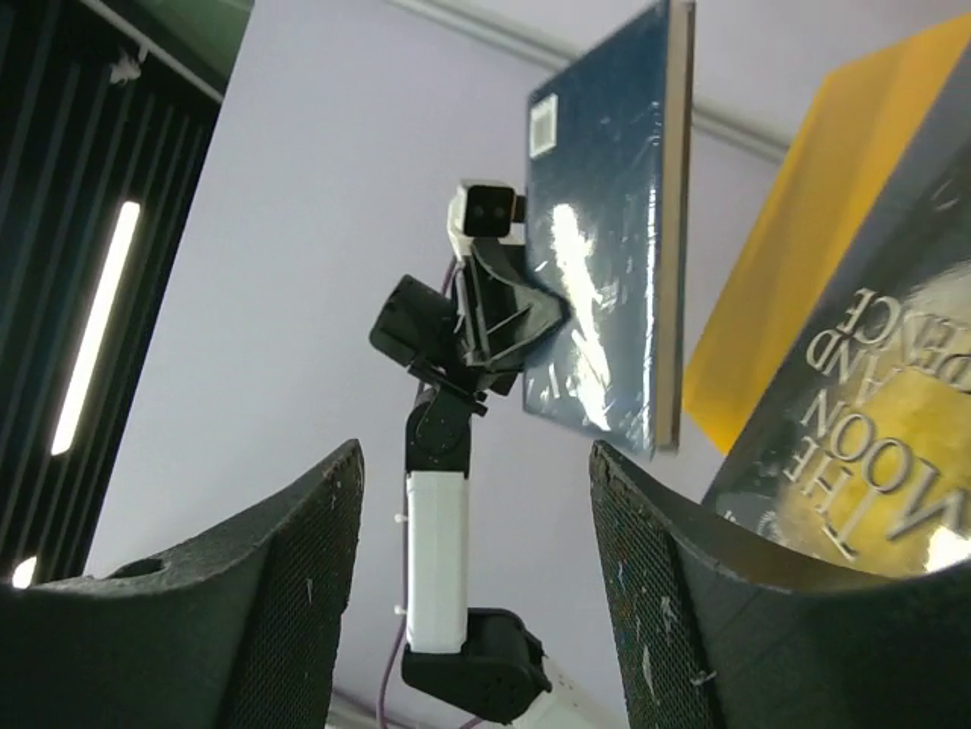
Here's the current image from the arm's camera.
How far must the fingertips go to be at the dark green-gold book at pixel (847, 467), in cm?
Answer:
12.1 cm from the fingertips.
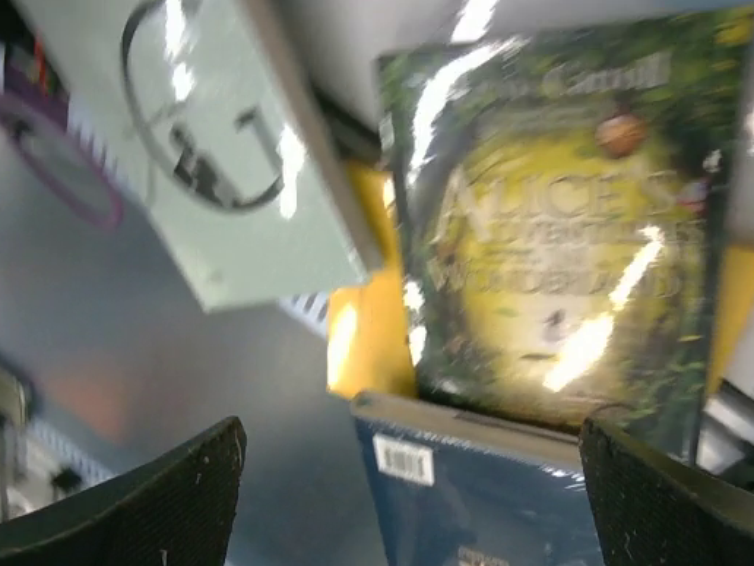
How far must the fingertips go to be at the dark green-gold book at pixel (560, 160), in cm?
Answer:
15.3 cm from the fingertips.
